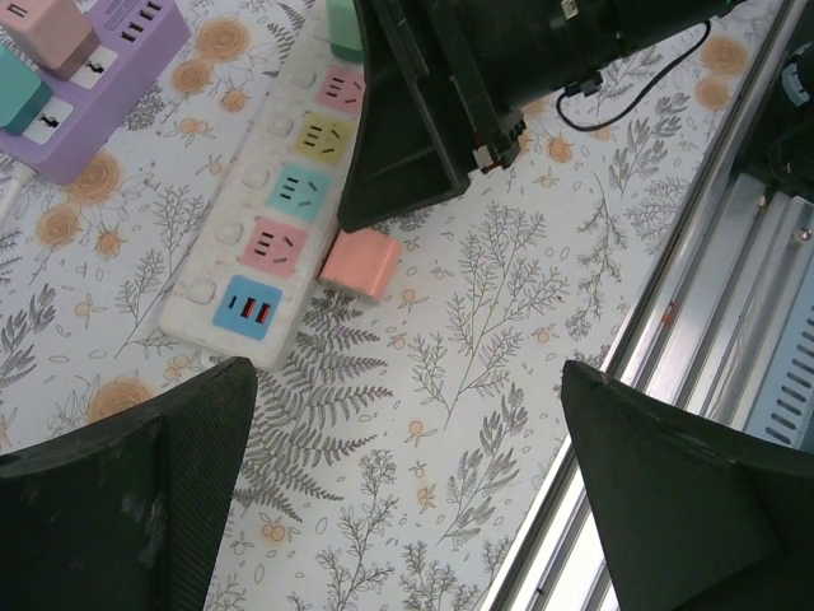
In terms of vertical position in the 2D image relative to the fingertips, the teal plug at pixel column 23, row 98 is further up.
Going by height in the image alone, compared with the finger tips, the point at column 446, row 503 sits lower.
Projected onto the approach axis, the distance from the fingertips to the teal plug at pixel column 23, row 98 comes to 0.22 m.
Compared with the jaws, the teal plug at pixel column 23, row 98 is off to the left.
